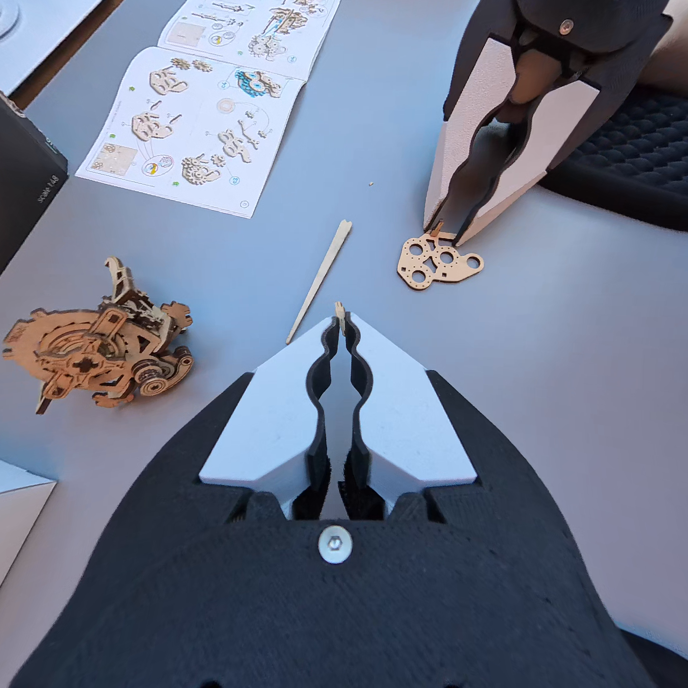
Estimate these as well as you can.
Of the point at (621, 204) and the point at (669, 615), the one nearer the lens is the point at (669, 615).
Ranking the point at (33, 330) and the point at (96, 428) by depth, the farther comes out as the point at (96, 428).
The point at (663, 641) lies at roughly sixteen centimetres from the camera.
